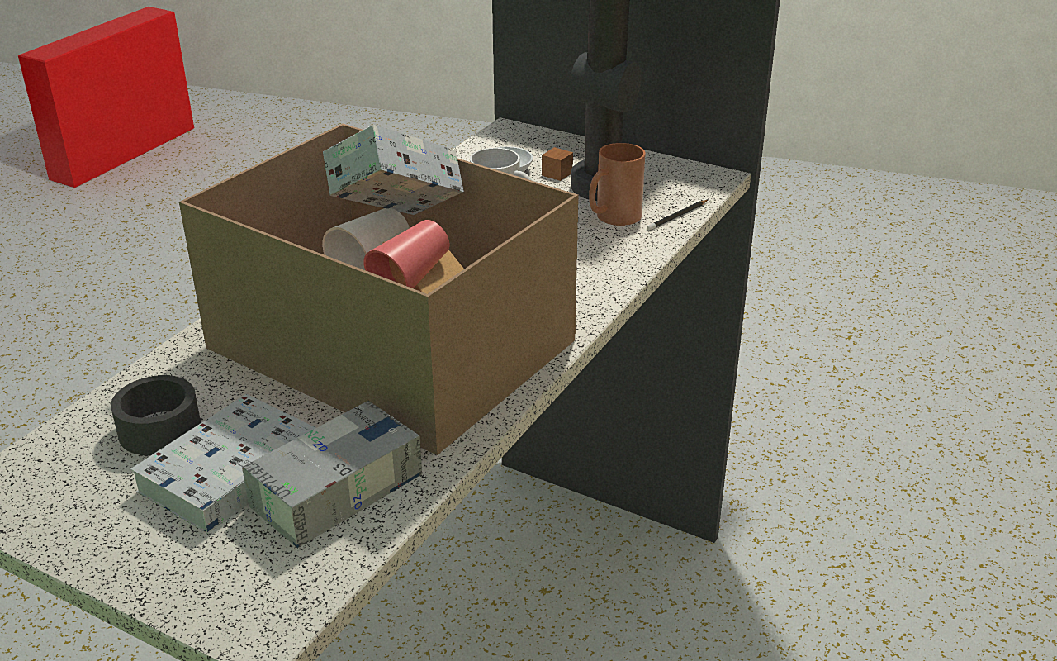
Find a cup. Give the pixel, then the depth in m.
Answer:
(410,253), 1.389 m

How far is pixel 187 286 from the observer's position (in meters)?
3.400

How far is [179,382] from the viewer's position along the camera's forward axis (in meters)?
1.426

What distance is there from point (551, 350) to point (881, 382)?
66.63 inches

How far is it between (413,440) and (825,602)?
133.3 centimetres

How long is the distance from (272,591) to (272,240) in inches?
16.43

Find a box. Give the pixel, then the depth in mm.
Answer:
(392,170), 1422 mm

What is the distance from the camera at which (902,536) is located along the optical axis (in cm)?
250.8

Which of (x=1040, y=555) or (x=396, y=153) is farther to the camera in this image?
(x=1040, y=555)

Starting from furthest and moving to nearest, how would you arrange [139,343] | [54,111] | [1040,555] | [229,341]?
1. [54,111]
2. [139,343]
3. [1040,555]
4. [229,341]

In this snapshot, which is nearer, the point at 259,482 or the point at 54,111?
the point at 259,482

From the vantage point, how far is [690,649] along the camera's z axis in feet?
7.372

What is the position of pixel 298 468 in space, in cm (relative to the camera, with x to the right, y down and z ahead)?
(-25.1, 15.0, 127.2)

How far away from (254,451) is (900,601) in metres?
1.528

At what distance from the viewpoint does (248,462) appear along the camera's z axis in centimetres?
131.8

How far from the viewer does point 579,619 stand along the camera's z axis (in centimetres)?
231.4

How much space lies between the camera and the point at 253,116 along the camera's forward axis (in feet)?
14.645

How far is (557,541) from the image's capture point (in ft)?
8.199

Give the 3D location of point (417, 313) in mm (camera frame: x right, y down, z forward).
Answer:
(-123, -19, 1284)
